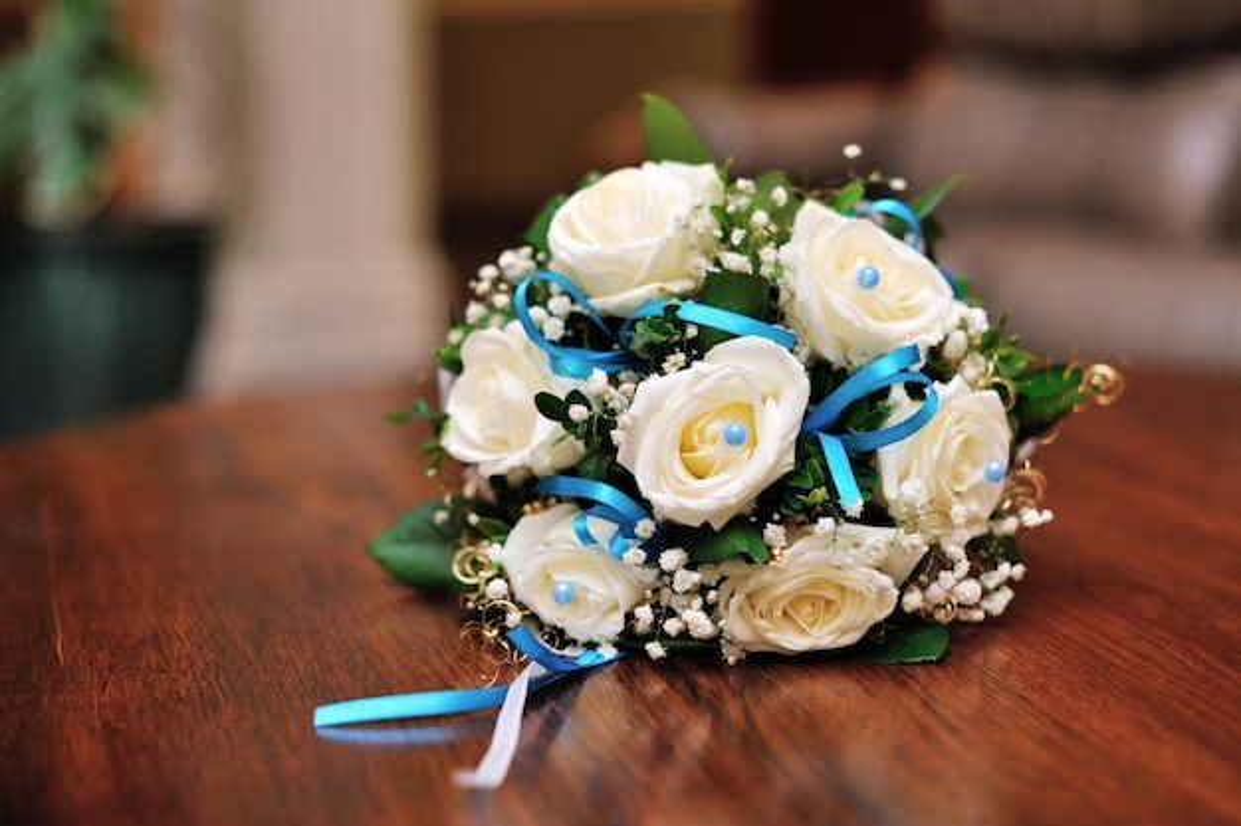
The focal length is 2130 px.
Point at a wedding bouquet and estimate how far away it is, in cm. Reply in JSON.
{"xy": [728, 430], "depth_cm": 70.6}
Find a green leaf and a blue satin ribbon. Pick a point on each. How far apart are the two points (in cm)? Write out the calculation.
Green leaf: pixel (908, 646), depth ≈ 74.8 cm
Blue satin ribbon: pixel (458, 698), depth ≈ 70.7 cm
Offset across the image ≈ 15.5 cm
Depth offset = 74.8 - 70.7 = 4.1 cm
Distance = √(offset across the image² + depth offset²) = √(15.5² + 4.1²) = 16.0 cm
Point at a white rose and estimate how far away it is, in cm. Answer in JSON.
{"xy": [716, 430], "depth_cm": 71.7}
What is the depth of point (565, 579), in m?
0.748
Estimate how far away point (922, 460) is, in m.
0.739
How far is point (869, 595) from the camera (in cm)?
73.4
